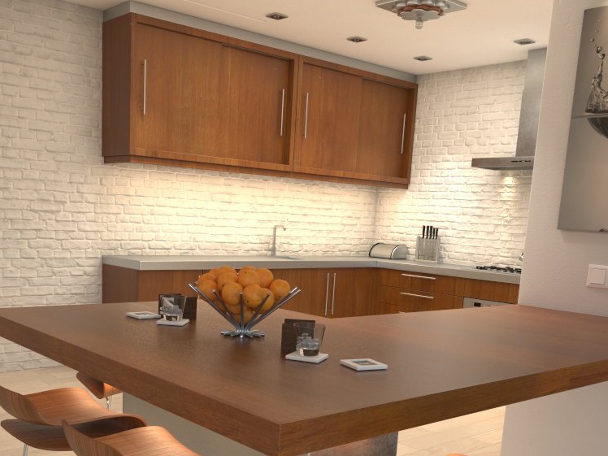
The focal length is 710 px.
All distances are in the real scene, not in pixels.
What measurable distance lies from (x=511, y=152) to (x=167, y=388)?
19.3ft

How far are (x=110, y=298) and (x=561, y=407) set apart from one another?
367 cm

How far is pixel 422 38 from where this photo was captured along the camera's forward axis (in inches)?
248

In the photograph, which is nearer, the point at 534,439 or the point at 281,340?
the point at 281,340

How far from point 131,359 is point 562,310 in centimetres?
245

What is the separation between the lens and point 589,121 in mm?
3500

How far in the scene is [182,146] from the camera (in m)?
5.88

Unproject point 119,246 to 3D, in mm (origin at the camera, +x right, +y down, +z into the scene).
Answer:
(-1559, 156, 5982)

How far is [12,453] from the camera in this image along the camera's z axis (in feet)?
11.6

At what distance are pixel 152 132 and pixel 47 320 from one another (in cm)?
350

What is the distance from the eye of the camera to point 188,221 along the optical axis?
6443mm

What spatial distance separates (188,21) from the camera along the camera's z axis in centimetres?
589

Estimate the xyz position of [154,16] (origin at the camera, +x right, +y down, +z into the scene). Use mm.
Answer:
(-1135, -1574, 5682)

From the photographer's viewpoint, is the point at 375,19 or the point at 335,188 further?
the point at 335,188

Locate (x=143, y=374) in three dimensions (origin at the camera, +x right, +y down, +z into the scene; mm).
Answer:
(-391, 353, 1682)

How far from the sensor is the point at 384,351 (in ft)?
7.03

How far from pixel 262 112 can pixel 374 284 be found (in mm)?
2080

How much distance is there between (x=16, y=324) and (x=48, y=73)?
12.2 ft

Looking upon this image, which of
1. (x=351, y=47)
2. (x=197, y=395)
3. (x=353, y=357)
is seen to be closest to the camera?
(x=197, y=395)

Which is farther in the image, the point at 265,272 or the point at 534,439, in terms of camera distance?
the point at 534,439

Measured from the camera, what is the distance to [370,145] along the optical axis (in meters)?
7.45

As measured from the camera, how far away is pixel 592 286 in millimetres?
3446

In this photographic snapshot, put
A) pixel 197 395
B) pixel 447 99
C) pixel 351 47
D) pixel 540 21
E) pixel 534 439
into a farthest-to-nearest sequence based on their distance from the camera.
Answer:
pixel 447 99, pixel 351 47, pixel 540 21, pixel 534 439, pixel 197 395
